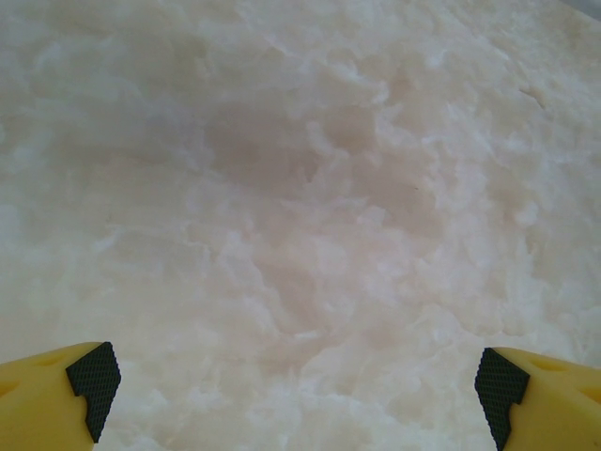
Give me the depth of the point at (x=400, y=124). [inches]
10.2 inches
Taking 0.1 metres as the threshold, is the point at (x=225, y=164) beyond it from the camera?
Yes
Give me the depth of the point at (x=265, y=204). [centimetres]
21.8 centimetres
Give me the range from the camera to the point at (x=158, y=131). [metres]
0.207 metres
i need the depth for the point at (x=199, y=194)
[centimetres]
20.7 centimetres
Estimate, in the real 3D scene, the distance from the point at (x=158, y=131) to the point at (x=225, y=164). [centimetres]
4.2 centimetres
